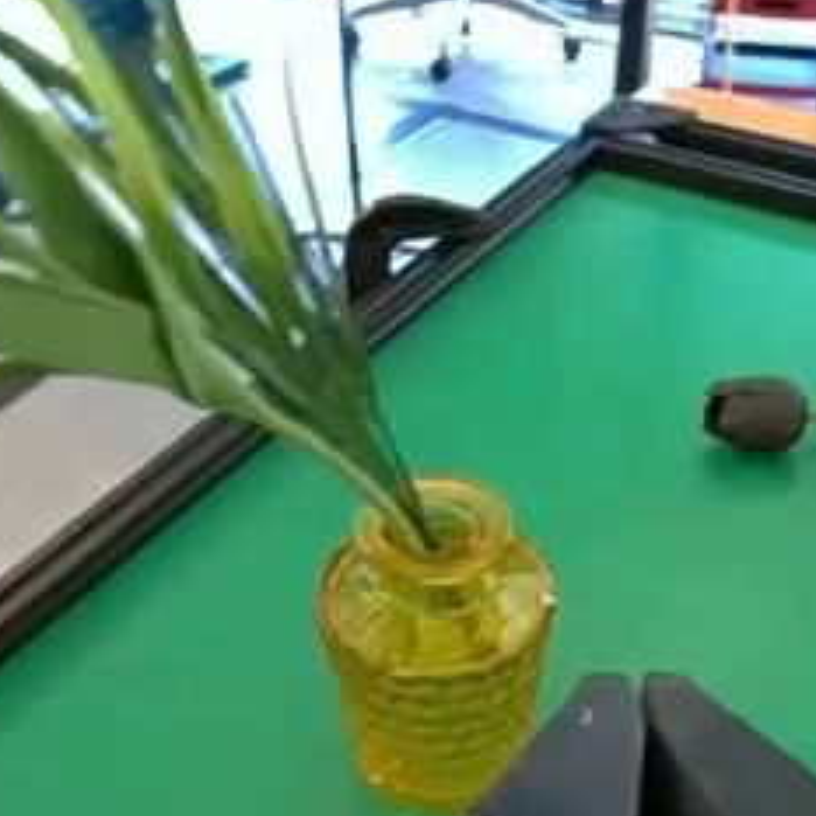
The span of the yellow vase from edge to edge is 6.4 cm.
Along its longest axis, the yellow vase measures 10.4 cm.
The photo places the yellow vase at a depth of 32.7 cm.
